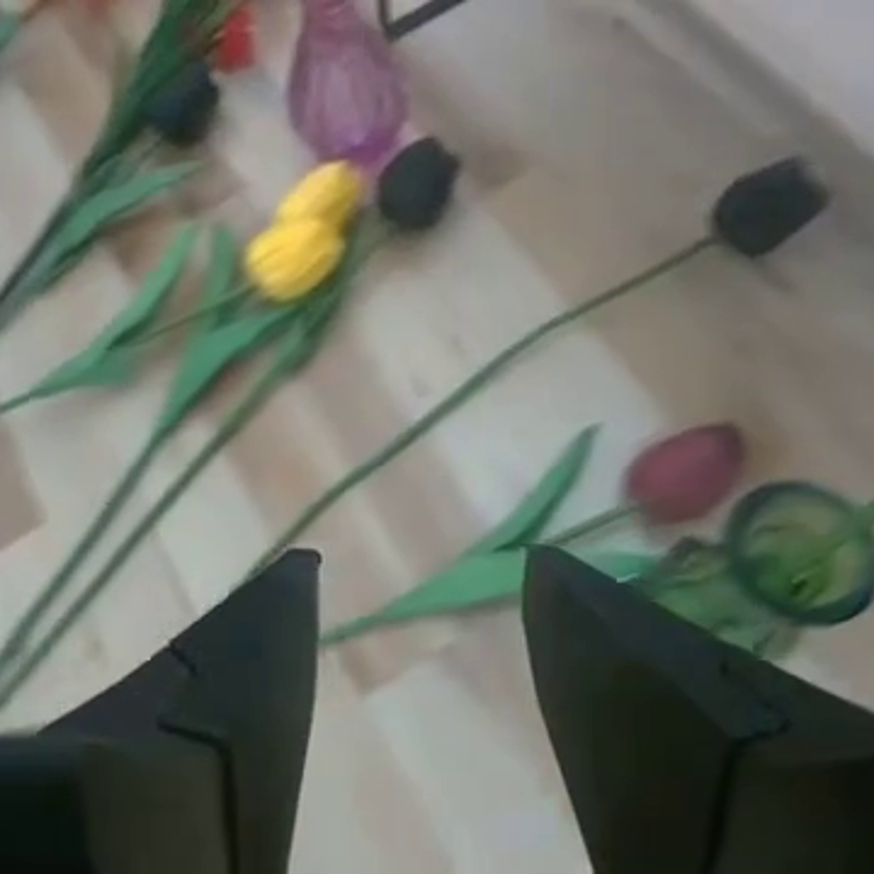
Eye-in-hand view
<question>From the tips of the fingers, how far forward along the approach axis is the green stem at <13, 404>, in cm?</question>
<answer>That'd be 27.5 centimetres.</answer>
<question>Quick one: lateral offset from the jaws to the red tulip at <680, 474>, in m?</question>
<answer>Roughly 0.126 metres right for the red tulip at <680, 474>.</answer>
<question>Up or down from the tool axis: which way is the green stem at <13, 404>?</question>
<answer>For pointing at the green stem at <13, 404>, the required vertical shift in the gripper frame is down.</answer>
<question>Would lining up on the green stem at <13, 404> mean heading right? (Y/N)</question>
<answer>N</answer>
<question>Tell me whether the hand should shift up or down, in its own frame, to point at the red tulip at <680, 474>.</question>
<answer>To aim directly at the red tulip at <680, 474>, the end effector must shift, in its own frame, down.</answer>
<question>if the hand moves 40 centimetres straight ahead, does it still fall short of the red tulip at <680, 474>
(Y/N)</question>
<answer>N</answer>
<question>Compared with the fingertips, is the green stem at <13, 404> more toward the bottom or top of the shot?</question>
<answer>The green stem at <13, 404> is closer to the top edge than the fingertips.</answer>
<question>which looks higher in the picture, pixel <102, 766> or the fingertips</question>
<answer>The fingertips are higher in the picture.</answer>
